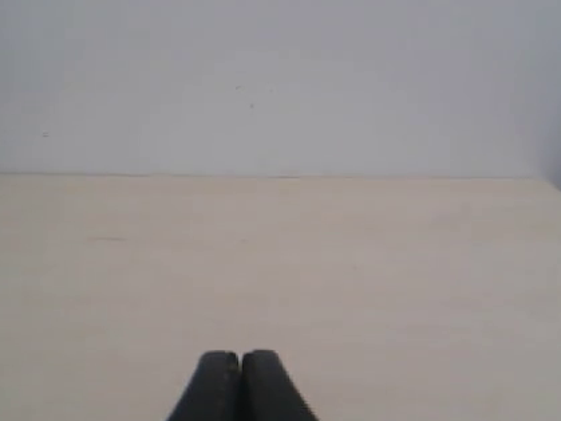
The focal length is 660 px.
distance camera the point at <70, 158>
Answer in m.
Its depth is about 0.659 metres.
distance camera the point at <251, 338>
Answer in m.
Its depth is about 0.454 metres.
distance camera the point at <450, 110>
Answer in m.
Its depth is about 0.679 metres.
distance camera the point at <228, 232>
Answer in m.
Its depth is about 0.581 metres.
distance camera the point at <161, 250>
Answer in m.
Its depth is about 0.548 metres.
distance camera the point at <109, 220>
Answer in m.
Its depth is about 0.586 metres.
